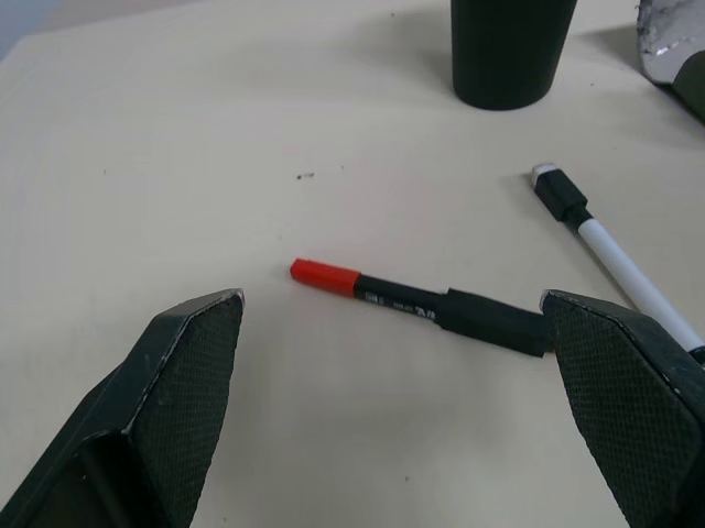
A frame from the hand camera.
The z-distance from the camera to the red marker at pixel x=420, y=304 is 17.3 cm.
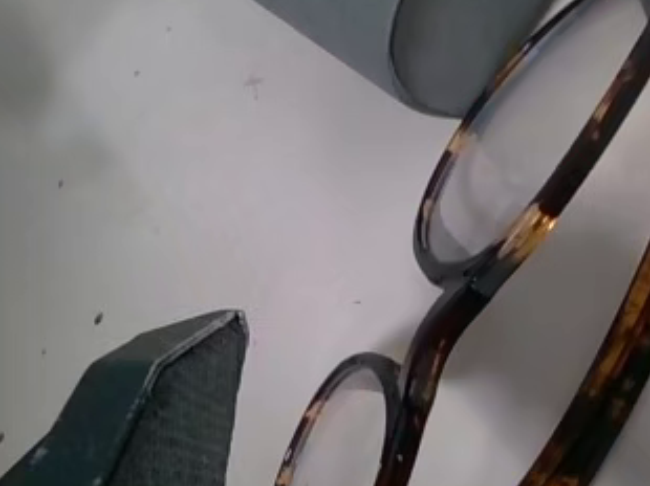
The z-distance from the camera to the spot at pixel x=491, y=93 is 13.7 cm.
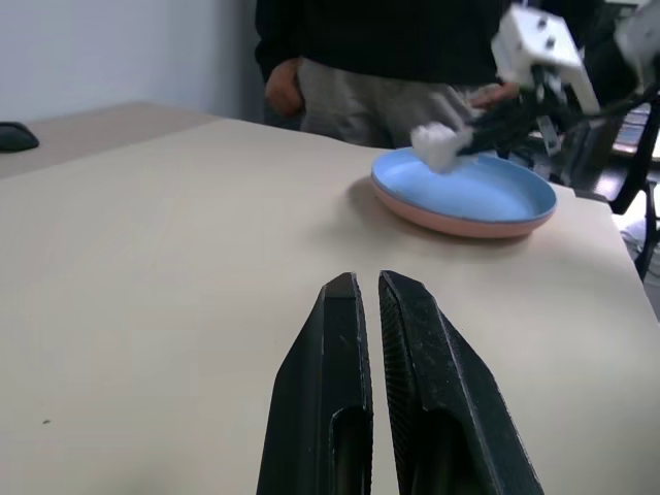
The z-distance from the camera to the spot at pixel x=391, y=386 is 7.6 cm.
